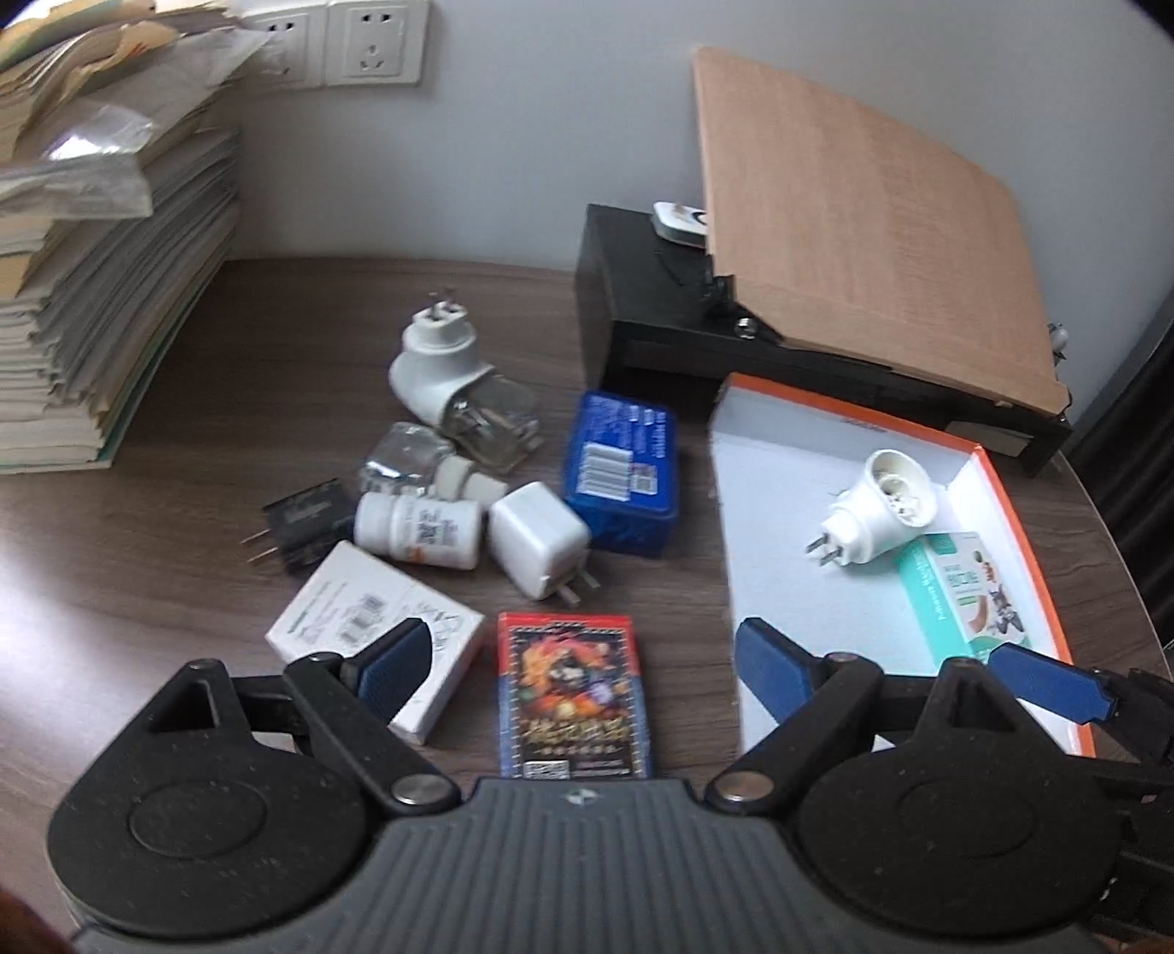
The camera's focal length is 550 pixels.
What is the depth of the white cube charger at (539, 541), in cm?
25.7
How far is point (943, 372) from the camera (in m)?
0.323
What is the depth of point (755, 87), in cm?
33.1
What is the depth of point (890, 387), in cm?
34.6
